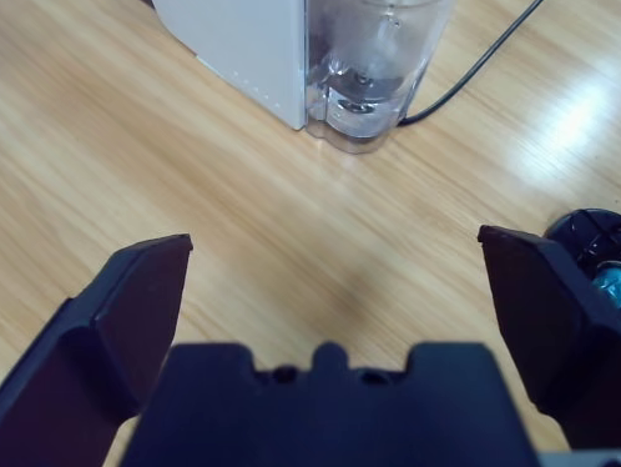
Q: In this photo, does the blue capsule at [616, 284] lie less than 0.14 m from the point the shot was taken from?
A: no
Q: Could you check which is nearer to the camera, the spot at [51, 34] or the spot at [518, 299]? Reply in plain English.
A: The spot at [518, 299], by the look of it.
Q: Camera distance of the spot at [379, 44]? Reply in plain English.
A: Estimated at 0.226 m.
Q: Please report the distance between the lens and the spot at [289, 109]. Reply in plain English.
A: The depth is 0.319 m.
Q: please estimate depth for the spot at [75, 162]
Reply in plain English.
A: About 0.325 m from the camera.
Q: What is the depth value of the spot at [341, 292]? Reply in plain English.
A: Somewhere near 0.291 m.
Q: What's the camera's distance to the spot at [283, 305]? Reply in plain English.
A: It's 0.286 m away.
